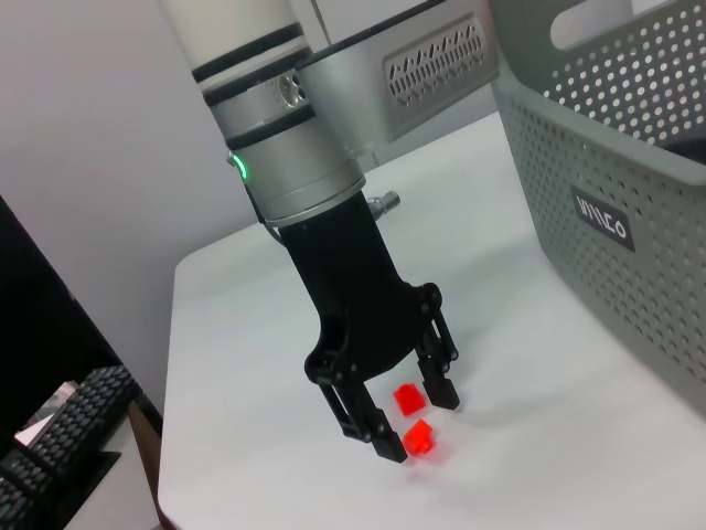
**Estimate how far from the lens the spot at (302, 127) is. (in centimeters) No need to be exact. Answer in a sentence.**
Seen from the camera, the spot at (302, 127) lies at a depth of 31 cm.

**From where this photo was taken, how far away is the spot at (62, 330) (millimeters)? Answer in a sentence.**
The distance from the camera to the spot at (62, 330) is 917 mm.

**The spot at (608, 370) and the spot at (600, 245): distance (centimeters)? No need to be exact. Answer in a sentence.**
A straight line from the spot at (608, 370) to the spot at (600, 245) would be 9 cm long.

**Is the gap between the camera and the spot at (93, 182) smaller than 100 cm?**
Yes.

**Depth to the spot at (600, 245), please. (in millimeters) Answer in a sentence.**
The distance between the lens and the spot at (600, 245) is 363 mm.

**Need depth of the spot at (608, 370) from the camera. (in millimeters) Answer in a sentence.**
Looking through the camera, the spot at (608, 370) is about 406 mm away.

